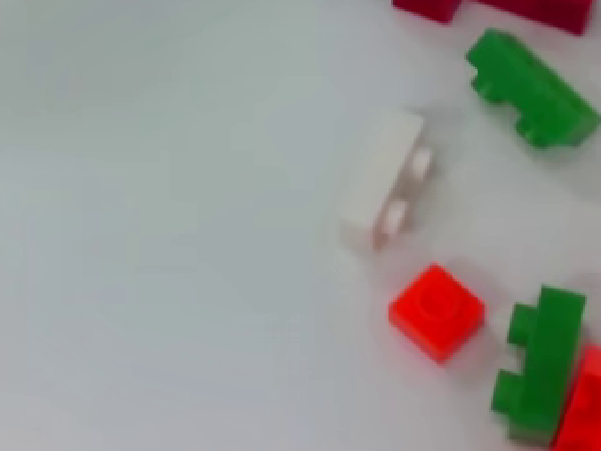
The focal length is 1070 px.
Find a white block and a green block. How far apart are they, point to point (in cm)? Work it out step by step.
White block: at (392, 173), depth: about 25.6 cm
Green block: at (514, 75), depth: about 26.0 cm
Offset in the image plane: about 3.8 cm
Depth offset = 26.0 - 25.6 = 0.4 cm
Distance = sqrt(offset in the image plane^2 + depth offset^2) = sqrt(3.8^2 + 0.4^2) = 3.8 cm
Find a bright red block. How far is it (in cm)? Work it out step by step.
Position in the image: (434, 309)
Opposite edges: (410, 285), (464, 339)
Size in the image = sqrt((464 - 410)^2 + (339 - 285)^2) = 76 px
Physical size: about 1.7 cm
Depth = focal length * physical size / size in the image = 1070 * 1.7 / 76 = 23.9 cm
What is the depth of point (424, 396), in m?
0.247
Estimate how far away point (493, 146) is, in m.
0.269
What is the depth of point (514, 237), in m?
0.258
